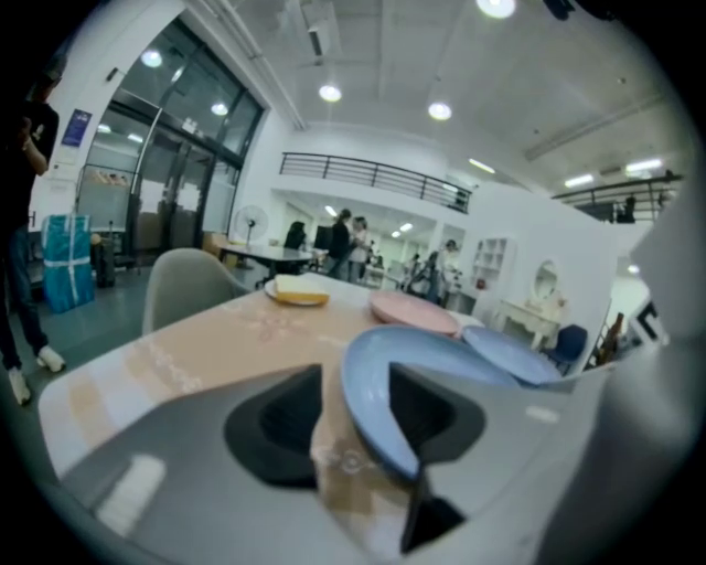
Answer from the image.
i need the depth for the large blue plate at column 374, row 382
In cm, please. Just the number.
16.5
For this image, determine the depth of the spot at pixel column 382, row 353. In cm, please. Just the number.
21.6
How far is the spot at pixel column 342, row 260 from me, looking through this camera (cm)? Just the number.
140.2
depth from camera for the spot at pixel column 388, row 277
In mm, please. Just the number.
4231
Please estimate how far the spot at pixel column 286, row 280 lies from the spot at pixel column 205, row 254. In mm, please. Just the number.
412
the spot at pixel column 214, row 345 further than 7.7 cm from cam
yep
